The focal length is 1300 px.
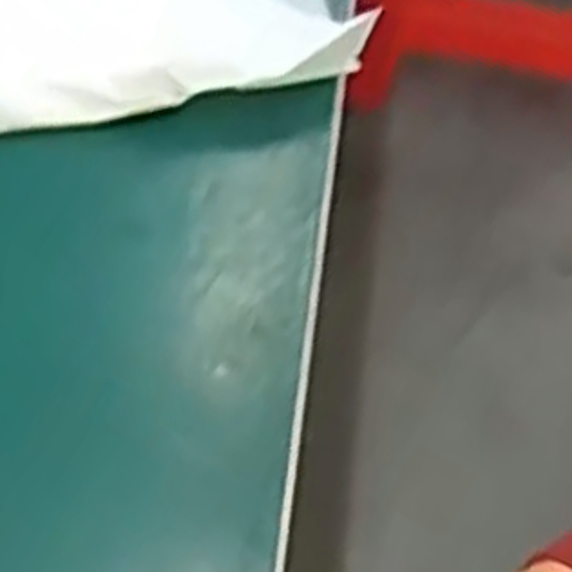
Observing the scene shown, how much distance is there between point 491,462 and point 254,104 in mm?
995

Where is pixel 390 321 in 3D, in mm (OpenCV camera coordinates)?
(115, 40, 1471)

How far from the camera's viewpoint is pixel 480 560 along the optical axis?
1.371 m

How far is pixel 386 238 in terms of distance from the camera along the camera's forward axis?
149.8 centimetres

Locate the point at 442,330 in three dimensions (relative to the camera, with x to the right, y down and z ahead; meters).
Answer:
(0.177, 0.051, 1.511)

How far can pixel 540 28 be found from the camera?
1.551 meters

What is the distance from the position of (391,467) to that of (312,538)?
0.151 meters

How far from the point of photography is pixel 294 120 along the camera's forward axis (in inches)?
21.89

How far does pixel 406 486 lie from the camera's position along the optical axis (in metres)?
1.383

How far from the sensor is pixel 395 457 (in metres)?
1.398

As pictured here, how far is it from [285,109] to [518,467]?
1008mm

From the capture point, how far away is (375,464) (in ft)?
4.505

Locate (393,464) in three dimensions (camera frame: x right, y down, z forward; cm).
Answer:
(11.2, 18.9, 139.2)

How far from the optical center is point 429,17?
1538 mm

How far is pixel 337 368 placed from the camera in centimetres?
139.3
